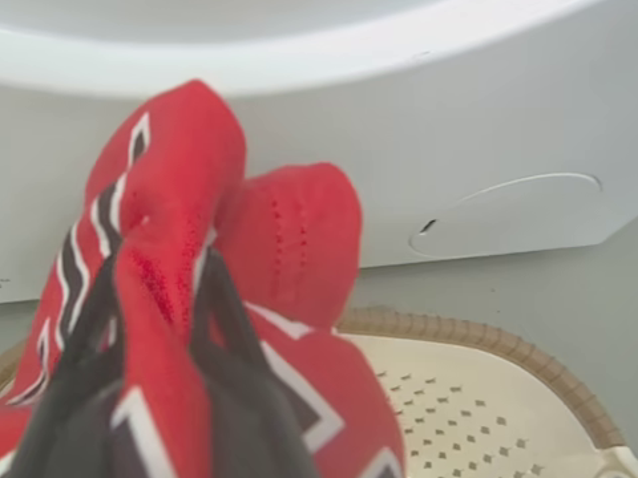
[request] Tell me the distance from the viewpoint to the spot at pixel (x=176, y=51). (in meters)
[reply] 0.259 meters.
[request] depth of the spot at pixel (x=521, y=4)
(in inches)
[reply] That's 10.8 inches.
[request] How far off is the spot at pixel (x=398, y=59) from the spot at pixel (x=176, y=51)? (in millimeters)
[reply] Approximately 90 millimeters.
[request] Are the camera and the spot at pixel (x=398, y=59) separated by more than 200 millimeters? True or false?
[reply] True.
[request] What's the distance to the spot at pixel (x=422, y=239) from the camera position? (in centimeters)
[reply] It's 44.1 centimeters away.
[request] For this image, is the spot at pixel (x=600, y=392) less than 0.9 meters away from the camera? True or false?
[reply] True.
